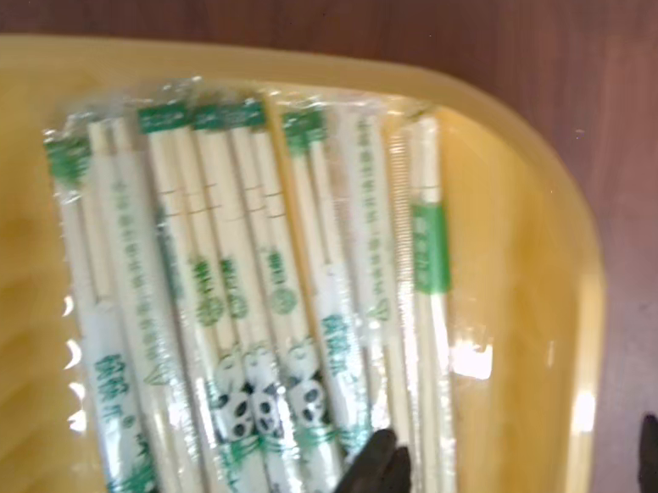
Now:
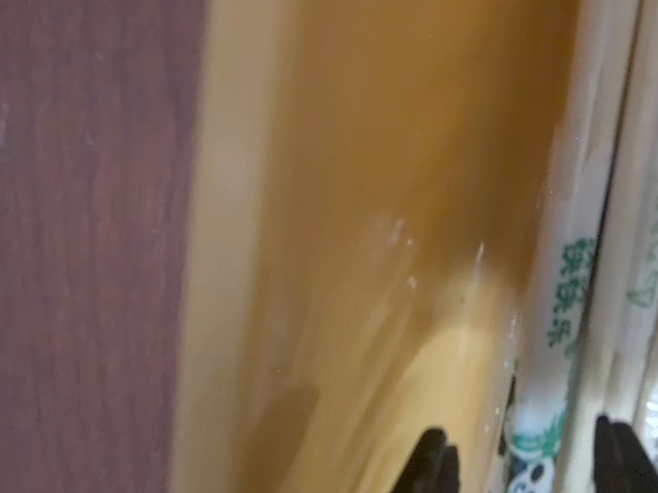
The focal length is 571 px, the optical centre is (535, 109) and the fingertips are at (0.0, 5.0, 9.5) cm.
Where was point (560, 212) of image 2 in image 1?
[87, 344]
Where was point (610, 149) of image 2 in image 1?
[112, 303]
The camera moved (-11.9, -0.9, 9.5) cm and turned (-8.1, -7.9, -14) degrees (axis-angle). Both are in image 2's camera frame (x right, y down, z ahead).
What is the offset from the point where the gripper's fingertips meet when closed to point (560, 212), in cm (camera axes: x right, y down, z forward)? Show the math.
In image 1: (87, 344)
Lens distortion: small
With the camera's turn undone = (87, 344) rotated by (8.1, 7.9, 14) degrees = (186, 148)
Parallax in x = 186 - 560 = -374 px
Pixels from centre = 186 - 535 = -349 px
Depth = (focal length * move right - pixels from centre * move ahead) / parallax = (571 * (-11.9) - (-349) * 9.5) / (-374) = (-6794.9 - (-3315.5)) / (-374) = -3479.4 / (-374) = 9.3 cm
Right of the camera = (x - centre x) * depth / focal length = (560 - 535) * 9.3 / 571 = 0.4 cm
Down from the camera = (y - centre y) * depth / focal length = (212 - 109) * 9.3 / 571 = 1.7 cm
Offset = (right, down, depth) - fingertips = (0.4, 1.7, 9.3) - (0.0, 5.0, 9.5) = (0.4, -3.3, -0.2) cm
Between the fingers? no
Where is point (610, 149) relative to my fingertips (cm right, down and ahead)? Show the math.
In image 1: (112, 303)
Lens distortion: small
With the camera's turn undone = (112, 303) rotated by (8.1, 7.9, 14) degrees = (210, 119)
Parallax in x = 210 - 610 = -400 px
Pixels from centre = 210 - 535 = -325 px
Depth = (focal length * move right - pixels from centre * move ahead) / parallax = (571 * (-11.9) - (-325) * 9.5) / (-400) = (-6794.9 - (-3087.5)) / (-400) = -3707.4 / (-400) = 9.3 cm
Right of the camera = (x - centre x) * depth / focal length = (610 - 535) * 9.3 / 571 = 1.2 cm
Down from the camera = (y - centre y) * depth / focal length = (149 - 109) * 9.3 / 571 = 0.7 cm
Offset = (right, down, depth) - fingertips = (1.2, 0.7, 9.3) - (0.0, 5.0, 9.5) = (1.2, -4.3, -0.2) cm
Between the fingers? no
